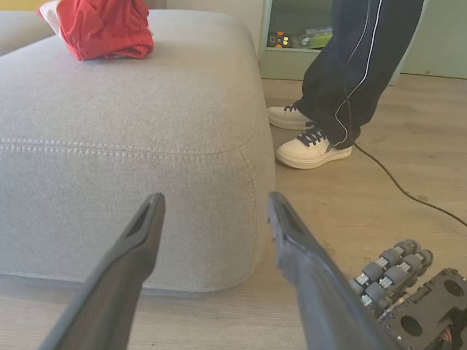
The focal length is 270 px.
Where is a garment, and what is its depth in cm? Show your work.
Pixel: (97, 16)
Opposite edges: (48, 22), (146, 19)
Apparent size = √((146 − 48)² + (22 − 19)²) = 98 px
Real size ≈ 13.7 cm
Distance from the camera = focal length × real size ÷ apparent size = 270 × 13.7 ÷ 98 = 37.7 cm
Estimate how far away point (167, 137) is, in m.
0.294
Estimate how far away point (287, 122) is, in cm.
105.4
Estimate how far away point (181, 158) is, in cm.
28.8
